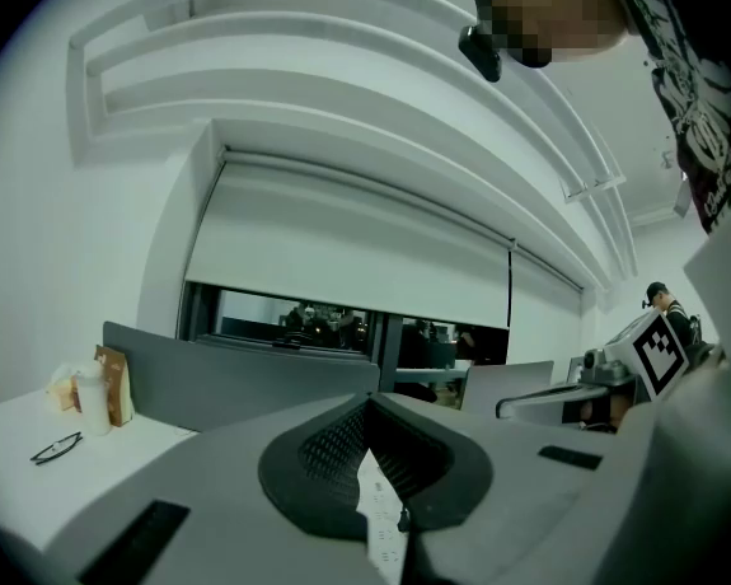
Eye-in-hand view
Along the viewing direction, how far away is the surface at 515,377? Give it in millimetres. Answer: 664 millimetres
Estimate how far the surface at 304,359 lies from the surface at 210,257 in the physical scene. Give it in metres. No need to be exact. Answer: 0.58 metres
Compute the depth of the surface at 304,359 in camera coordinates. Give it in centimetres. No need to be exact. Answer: 43 centimetres
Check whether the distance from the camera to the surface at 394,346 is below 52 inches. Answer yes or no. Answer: Yes
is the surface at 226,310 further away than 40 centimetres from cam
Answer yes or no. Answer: Yes
